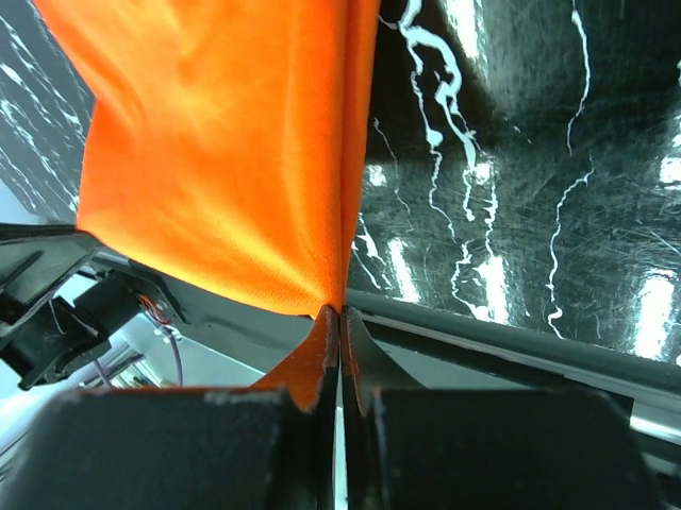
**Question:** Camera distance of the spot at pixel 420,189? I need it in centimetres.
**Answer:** Depth: 19.0 centimetres.

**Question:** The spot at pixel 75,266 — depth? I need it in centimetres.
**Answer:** The camera is 28.2 centimetres from the spot at pixel 75,266.

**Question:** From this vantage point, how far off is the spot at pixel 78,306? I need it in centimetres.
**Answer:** It's about 48.9 centimetres away.

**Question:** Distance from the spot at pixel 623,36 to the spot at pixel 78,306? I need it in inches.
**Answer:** 21.9 inches

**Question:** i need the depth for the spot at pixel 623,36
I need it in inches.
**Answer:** I'd estimate 4.6 inches.

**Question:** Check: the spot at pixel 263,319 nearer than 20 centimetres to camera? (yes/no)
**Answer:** no

